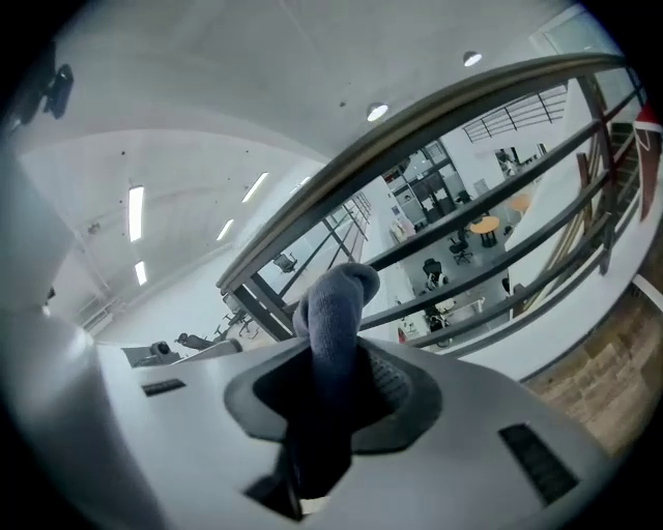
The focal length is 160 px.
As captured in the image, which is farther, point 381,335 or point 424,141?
point 381,335

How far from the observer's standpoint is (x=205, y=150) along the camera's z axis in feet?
8.113

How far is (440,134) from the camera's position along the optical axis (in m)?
0.235

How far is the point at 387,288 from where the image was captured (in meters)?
1.504

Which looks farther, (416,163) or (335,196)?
(416,163)

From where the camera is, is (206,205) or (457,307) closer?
(457,307)

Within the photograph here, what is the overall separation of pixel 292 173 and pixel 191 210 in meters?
3.675

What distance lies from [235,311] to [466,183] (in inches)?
425.37

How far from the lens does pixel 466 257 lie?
14.788ft

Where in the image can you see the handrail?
(436, 120)

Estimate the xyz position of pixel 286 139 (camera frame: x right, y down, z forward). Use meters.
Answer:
(-0.666, -1.770, 1.885)

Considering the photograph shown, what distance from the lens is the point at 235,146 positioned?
3.081m

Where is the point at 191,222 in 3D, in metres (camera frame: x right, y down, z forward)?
(-4.718, -1.305, 4.099)

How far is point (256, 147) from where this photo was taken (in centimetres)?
366.3

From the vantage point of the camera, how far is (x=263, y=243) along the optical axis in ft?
1.450

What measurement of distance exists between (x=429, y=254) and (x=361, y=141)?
7164mm

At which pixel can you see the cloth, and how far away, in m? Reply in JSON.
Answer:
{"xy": [335, 301], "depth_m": 0.097}

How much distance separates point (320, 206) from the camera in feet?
1.178

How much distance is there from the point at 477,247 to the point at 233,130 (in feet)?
23.212
